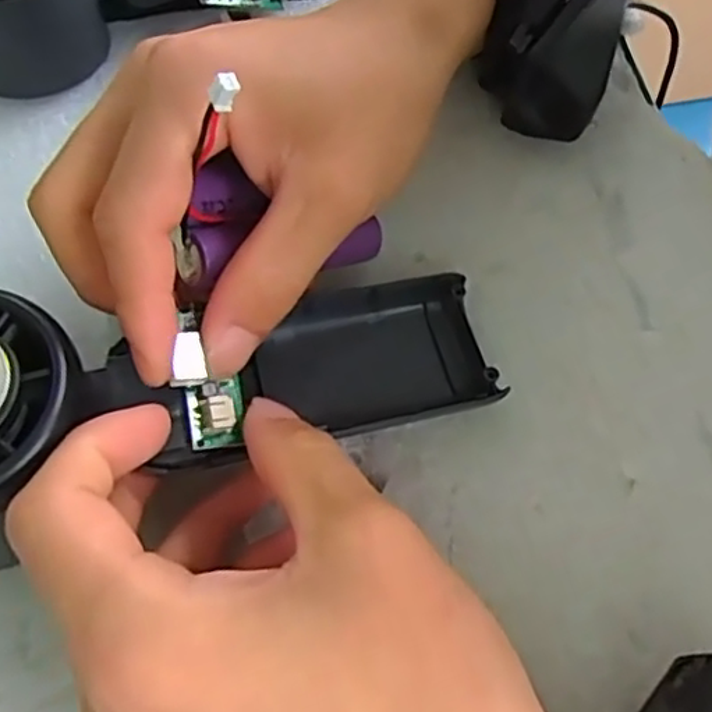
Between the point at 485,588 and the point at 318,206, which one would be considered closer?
the point at 318,206

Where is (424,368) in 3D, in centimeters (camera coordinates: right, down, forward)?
(2.0, 0.3, 23.3)

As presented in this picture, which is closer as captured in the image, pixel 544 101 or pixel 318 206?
pixel 318 206

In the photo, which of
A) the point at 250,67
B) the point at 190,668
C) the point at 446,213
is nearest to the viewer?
the point at 190,668

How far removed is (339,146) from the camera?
0.194 m

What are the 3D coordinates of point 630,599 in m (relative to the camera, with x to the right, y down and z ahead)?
(0.072, 0.062, 0.215)

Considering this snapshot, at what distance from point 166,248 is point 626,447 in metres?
0.142

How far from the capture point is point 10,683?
0.208m

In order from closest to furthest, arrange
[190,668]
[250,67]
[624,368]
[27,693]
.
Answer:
[190,668] → [250,67] → [27,693] → [624,368]

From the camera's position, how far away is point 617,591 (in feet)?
0.710

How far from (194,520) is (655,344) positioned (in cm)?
14.5

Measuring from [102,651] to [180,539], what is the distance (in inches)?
2.40

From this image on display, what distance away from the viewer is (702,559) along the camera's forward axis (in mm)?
218

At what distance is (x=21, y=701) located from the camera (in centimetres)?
20.7

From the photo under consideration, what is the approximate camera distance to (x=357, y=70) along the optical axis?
19.7cm

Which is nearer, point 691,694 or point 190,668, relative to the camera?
point 190,668

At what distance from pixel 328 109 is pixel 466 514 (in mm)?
117

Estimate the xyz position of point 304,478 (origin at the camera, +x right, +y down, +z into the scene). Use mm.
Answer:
(-11, 26, 178)

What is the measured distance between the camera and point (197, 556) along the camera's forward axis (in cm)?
20.5

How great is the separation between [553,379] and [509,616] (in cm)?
6.8

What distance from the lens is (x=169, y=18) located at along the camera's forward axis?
0.297 meters

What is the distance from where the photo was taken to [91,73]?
0.283m
